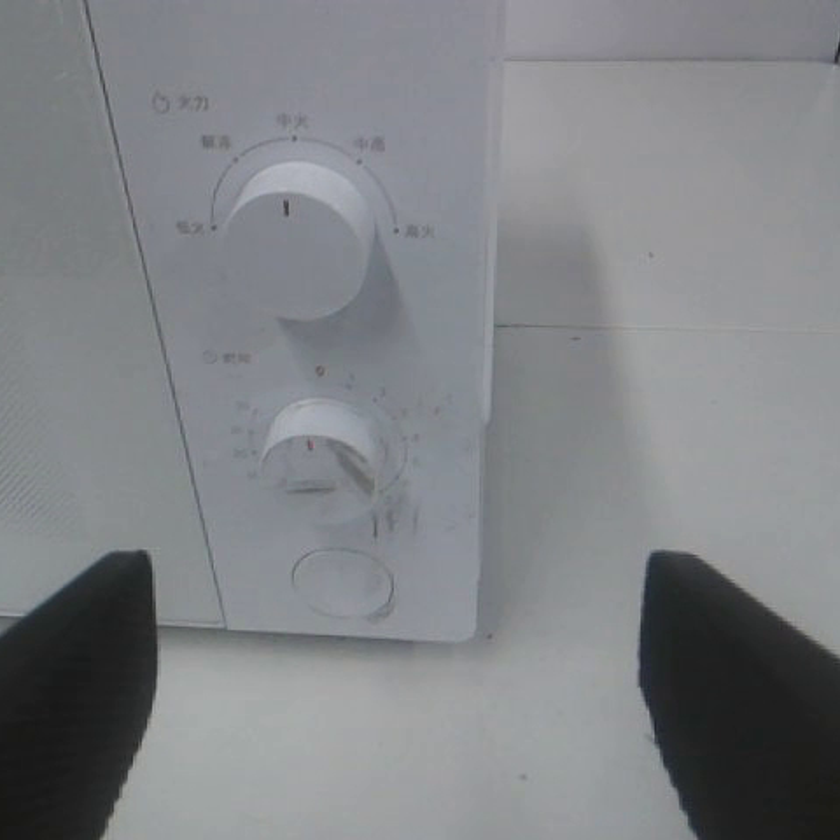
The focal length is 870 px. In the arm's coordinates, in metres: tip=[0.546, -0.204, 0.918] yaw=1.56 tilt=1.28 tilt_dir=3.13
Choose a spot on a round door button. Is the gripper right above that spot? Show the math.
Round door button: at (342, 585)
Going straight down, the gripper lands: below the image
Offset right in the image ≈ -0.016 m
Offset up in the image ≈ 0.127 m
Image right, in the arm's axes = (cos(yaw), sin(yaw)) = (cos(1.56), sin(1.56)) = (0.011, 1.000)
Image up, in the arm's axes = (-sin(yaw), cos(yaw)) = (-1.000, 0.011)
Move = offset right × image right + offset up × image up = -0.016 × (0.011, 1.000) + 0.127 × (-1.000, 0.011) = (-0.127, -0.015) m
Goal = tip + move = (0.546, -0.204) + (-0.127, -0.015) = (0.419, -0.219) m
Length of the move = √((-0.127)² + (-0.015)²) = 0.128 m
Lined up (within 0.02 m)? 0.128 ≥ 0.02, so no
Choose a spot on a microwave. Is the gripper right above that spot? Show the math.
Microwave: at (167, 249)
Going straight down, the gripper lands: below the image
Offset right in the image ≈ -0.060 m
Offset up in the image ≈ 0.136 m
Image right, in the arm's axes = (cos(yaw), sin(yaw)) = (cos(1.56), sin(1.56)) = (0.011, 1.000)
Image up, in the arm's axes = (-sin(yaw), cos(yaw)) = (-1.000, 0.011)
Move = offset right × image right + offset up × image up = -0.060 × (0.011, 1.000) + 0.136 × (-1.000, 0.011) = (-0.137, -0.059) m
Goal = tip + move = (0.546, -0.204) + (-0.137, -0.059) = (0.409, -0.263) m
Length of the move = √((-0.137)² + (-0.059)²) = 0.149 m
Lined up (within 0.02 m)? 0.149 ≥ 0.02, so no
